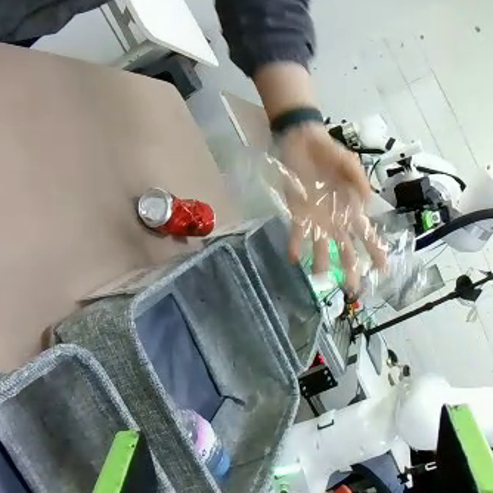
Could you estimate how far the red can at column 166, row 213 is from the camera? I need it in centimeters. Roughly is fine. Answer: about 66 centimeters
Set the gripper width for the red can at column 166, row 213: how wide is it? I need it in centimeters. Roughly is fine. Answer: about 5 centimeters
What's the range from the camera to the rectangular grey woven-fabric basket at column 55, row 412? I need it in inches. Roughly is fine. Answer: about 14 inches
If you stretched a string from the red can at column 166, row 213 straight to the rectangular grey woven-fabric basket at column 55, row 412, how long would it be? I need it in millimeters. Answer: about 369 millimeters
